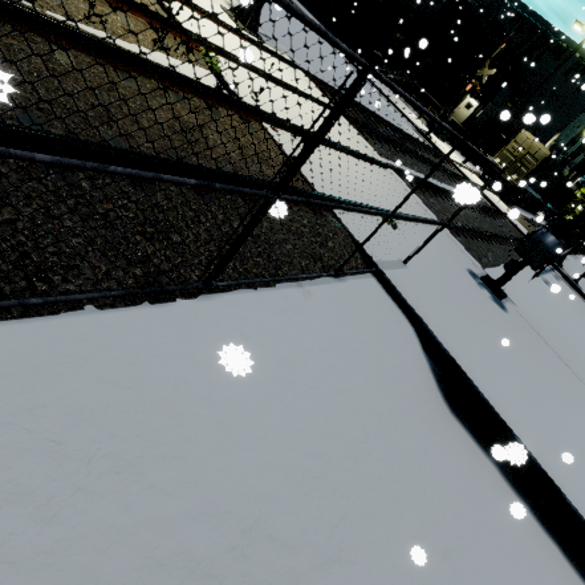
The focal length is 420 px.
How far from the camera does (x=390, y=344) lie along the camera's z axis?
5088mm

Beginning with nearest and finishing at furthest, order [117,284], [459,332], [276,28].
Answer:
1. [117,284]
2. [459,332]
3. [276,28]

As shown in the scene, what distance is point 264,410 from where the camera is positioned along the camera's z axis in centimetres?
313

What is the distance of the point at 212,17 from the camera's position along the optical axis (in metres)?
9.86

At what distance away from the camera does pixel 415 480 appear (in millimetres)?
3918

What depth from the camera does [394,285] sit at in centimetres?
641

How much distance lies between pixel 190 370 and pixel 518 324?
26.1 feet

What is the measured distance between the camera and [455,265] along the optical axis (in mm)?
8759

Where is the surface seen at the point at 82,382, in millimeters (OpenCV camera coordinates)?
(-1160, 501, 2433)

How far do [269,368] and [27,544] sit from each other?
187 cm

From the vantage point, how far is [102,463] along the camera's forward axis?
2.24 m

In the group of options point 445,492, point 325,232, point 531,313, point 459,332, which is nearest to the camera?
point 445,492

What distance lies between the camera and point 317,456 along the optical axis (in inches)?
126

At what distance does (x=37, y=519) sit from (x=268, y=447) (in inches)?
55.0

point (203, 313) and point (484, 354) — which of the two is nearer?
point (203, 313)

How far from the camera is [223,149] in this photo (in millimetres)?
5541

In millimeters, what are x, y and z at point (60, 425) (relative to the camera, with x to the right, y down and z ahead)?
(-1166, 669, 2216)

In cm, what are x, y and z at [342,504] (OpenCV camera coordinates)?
(38, 156, 313)

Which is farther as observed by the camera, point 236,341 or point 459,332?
point 459,332

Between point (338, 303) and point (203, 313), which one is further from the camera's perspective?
point (338, 303)

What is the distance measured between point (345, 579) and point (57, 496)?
75.5 inches

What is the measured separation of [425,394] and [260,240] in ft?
9.18

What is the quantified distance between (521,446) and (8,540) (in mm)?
3226
